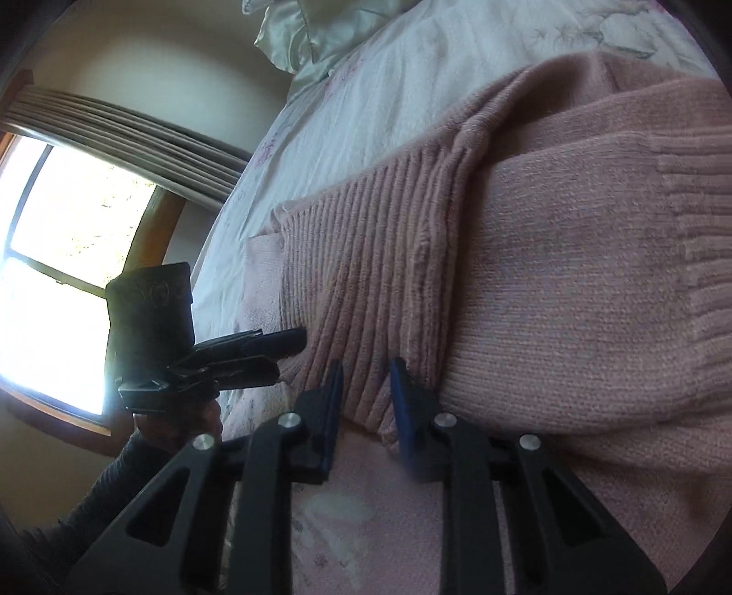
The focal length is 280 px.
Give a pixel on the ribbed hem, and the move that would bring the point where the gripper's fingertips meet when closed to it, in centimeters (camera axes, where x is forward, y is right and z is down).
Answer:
[375, 283], offset (0.0, 0.3, -4.4)

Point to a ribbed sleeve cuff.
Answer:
[699,256]

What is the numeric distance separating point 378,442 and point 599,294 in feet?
0.341

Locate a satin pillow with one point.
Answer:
(315, 32)

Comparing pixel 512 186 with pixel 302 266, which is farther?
pixel 302 266

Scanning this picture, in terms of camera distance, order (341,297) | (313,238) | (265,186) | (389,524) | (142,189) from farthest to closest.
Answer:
(142,189) > (265,186) > (313,238) > (341,297) > (389,524)

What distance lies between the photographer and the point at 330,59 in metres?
0.514

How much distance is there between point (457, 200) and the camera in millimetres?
105

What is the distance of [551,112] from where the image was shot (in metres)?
0.083

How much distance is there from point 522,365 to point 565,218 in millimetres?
52

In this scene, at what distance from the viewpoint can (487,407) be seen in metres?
0.082

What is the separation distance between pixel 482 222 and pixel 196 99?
1885 mm

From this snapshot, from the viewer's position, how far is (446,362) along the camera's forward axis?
0.101 metres

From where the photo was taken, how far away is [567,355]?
0.066 metres

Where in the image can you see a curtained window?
(58, 274)

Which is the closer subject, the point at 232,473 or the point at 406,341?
the point at 232,473

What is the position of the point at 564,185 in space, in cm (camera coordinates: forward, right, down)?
(7.7, 7.1, -4.1)

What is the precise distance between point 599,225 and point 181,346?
24.3 cm

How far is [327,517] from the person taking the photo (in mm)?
124

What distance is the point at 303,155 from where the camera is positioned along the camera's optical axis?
1.184 feet

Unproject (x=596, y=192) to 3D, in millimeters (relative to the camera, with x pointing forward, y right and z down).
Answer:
(67, 78, -37)
